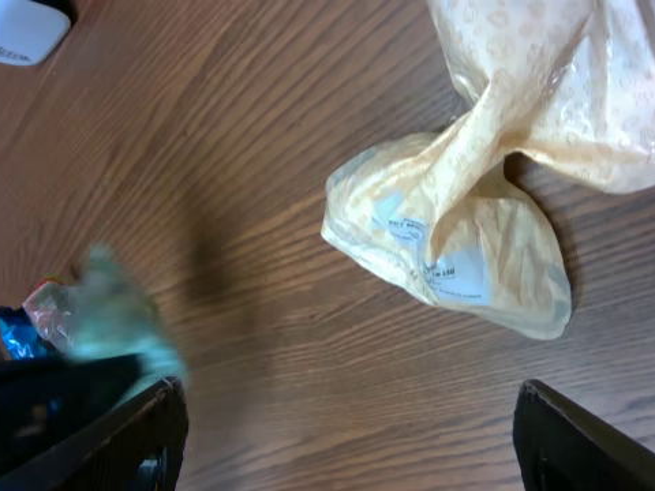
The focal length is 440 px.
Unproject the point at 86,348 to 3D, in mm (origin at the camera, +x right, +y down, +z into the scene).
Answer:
(-139, 60, 261)

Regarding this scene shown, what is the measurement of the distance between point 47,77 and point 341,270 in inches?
13.35

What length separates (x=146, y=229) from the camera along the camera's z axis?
391 mm

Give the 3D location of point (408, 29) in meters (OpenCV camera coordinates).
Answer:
(0.042, -0.110, 0.223)

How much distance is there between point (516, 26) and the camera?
0.452 ft

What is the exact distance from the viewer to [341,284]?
0.29 meters

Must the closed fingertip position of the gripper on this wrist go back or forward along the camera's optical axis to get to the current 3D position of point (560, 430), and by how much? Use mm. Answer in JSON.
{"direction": "back", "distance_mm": 21}

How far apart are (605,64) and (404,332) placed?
0.18m

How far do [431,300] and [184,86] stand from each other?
0.23 meters

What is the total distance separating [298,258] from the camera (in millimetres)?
305

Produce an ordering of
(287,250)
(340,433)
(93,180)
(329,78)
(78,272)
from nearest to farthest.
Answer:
(329,78)
(287,250)
(340,433)
(93,180)
(78,272)

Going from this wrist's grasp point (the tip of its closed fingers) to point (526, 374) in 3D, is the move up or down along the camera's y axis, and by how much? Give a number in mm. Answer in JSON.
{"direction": "down", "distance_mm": 37}

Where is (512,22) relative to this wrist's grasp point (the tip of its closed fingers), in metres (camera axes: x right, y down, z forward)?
(0.055, -0.106, 0.043)

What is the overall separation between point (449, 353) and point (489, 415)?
0.04 meters

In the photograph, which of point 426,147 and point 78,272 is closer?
point 426,147

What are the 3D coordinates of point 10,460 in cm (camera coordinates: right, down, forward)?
(-14.9, 10.2, 21.5)

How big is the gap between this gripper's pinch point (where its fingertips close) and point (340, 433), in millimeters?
257

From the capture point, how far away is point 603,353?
0.21 meters

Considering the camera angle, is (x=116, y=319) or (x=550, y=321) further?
(x=116, y=319)

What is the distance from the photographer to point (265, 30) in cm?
27.0

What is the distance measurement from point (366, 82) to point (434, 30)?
1.77 inches

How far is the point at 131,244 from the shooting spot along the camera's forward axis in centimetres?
41.0

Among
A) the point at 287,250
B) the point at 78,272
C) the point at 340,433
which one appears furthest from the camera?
the point at 78,272

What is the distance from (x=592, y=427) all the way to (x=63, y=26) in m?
0.45

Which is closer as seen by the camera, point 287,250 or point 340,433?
point 287,250

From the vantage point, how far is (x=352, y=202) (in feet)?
0.70

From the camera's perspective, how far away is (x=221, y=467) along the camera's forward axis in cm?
43.2
